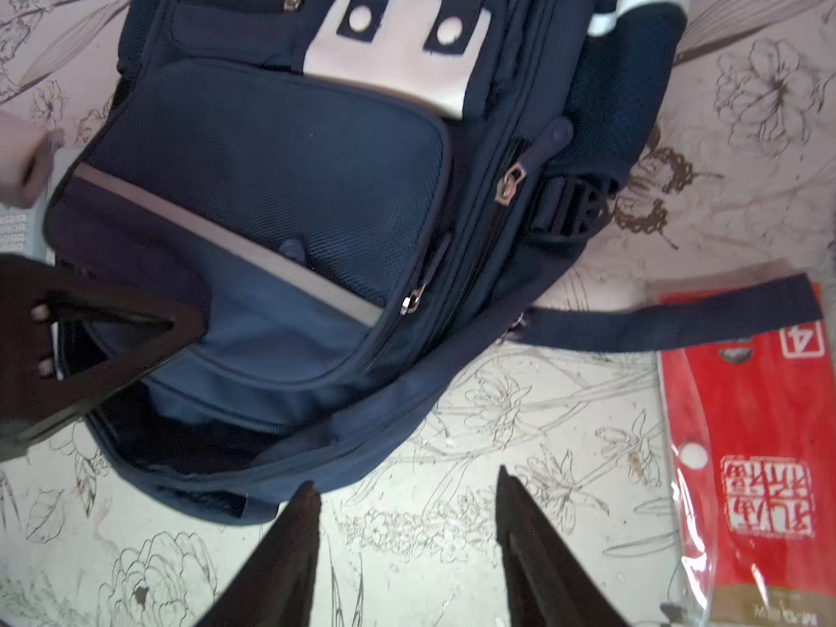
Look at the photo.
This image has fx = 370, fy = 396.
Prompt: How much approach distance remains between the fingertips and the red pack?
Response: Looks like 5.1 centimetres.

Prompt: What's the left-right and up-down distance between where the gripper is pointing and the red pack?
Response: Slide 18.6 centimetres right and 11.2 centimetres down.

